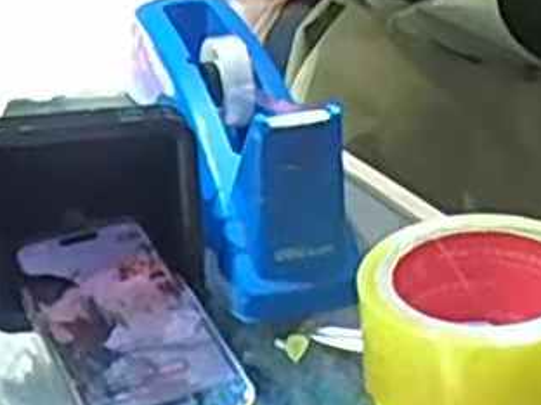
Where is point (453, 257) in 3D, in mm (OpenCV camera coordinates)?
(82, 25, 501)

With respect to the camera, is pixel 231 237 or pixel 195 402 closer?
pixel 195 402

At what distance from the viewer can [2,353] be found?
0.577 metres

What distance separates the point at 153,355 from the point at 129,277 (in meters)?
0.056

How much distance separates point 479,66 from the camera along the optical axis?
0.785m

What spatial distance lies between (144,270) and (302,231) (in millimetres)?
78

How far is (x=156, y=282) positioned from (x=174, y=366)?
5.8cm

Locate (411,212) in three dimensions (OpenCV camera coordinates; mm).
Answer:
(83, 6, 651)

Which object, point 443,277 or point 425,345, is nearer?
point 425,345

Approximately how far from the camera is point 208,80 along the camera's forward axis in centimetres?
59.9

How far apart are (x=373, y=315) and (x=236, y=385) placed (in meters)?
0.069

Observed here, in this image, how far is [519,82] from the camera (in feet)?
2.562

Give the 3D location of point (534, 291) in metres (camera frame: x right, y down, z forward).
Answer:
(0.118, 0.040, 0.496)

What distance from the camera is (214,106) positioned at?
596 millimetres

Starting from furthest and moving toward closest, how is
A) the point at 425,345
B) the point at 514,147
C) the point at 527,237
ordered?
1. the point at 514,147
2. the point at 527,237
3. the point at 425,345

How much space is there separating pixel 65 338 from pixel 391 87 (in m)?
0.397

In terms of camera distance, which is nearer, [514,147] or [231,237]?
[231,237]

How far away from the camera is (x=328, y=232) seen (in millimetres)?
540

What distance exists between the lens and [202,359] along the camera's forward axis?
19.07 inches

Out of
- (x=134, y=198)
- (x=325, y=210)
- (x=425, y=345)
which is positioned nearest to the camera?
(x=425, y=345)

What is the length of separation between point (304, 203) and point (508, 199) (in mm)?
338

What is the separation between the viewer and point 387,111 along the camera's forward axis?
820mm

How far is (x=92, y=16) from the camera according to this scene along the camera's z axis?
4.260 feet
